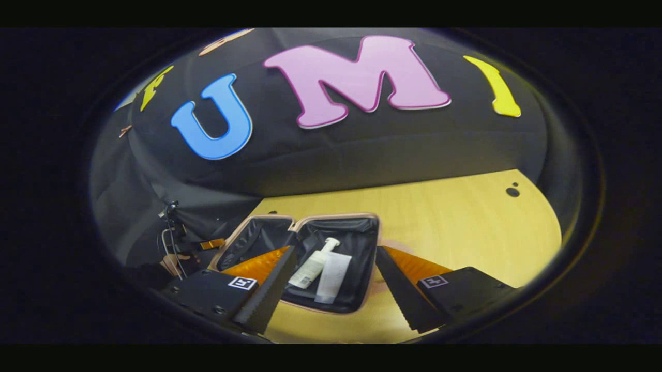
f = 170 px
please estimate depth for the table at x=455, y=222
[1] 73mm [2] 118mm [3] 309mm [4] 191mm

3

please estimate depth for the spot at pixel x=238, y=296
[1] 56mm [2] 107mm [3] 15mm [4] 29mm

1

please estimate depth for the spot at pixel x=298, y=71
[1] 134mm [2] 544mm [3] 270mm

3

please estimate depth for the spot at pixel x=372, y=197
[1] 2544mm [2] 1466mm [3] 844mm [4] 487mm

4

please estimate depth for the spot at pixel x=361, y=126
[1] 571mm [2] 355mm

2

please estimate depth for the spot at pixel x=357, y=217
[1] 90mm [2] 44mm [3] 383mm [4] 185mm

3

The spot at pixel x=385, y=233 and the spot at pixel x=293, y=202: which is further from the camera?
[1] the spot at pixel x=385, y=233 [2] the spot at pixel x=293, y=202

2

